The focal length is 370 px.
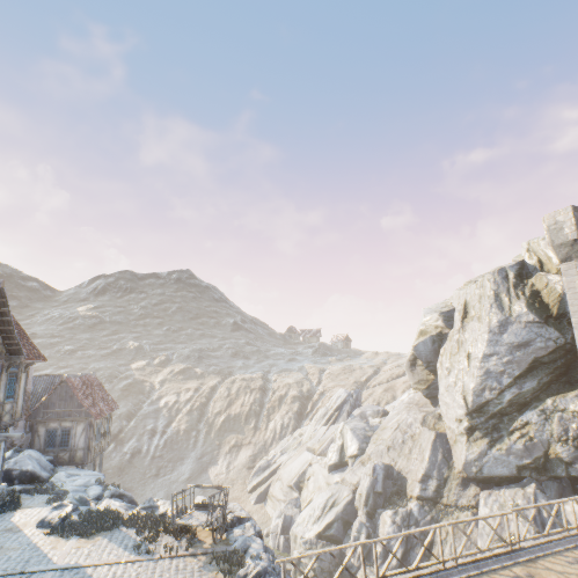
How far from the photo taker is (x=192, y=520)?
47.0 ft

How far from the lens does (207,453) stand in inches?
2001

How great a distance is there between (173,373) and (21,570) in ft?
209

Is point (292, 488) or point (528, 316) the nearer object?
point (528, 316)

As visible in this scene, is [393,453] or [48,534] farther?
[393,453]

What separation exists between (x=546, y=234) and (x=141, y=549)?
1025 inches

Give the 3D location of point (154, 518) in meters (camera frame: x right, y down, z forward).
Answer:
(-5.83, 9.86, 16.14)

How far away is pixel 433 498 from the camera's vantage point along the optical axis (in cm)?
2796

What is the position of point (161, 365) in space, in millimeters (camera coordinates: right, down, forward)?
(-27287, 16213, 78278)

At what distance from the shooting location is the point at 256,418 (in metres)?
57.8

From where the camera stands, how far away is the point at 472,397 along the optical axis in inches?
1029

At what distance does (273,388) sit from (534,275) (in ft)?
159

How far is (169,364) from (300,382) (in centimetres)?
3012

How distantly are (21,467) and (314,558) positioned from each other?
63.5 ft

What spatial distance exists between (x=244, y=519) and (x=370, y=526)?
17412 mm

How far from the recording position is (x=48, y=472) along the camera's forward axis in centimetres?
2234

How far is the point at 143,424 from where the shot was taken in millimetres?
55149

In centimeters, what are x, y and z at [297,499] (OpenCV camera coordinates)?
(66, 2054, 3725)

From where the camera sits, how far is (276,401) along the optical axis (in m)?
61.1

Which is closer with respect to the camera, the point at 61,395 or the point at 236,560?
the point at 236,560

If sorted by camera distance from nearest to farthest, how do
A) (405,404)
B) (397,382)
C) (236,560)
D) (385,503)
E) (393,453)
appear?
1. (236,560)
2. (385,503)
3. (393,453)
4. (405,404)
5. (397,382)

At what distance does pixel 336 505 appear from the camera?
32441mm

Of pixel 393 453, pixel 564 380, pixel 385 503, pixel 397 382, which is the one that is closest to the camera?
pixel 564 380
